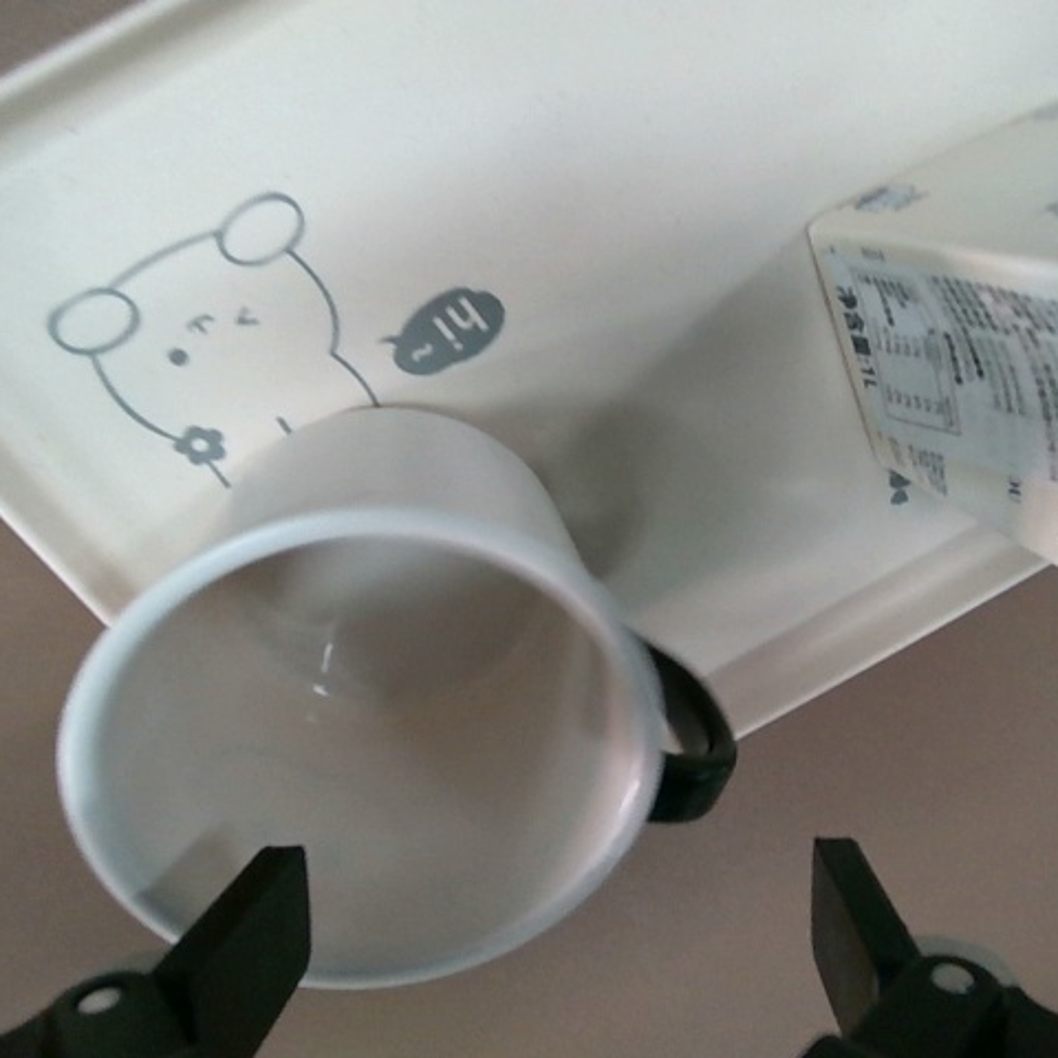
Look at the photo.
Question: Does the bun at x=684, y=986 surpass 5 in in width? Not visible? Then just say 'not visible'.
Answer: not visible

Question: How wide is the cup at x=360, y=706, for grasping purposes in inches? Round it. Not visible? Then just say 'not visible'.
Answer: 4

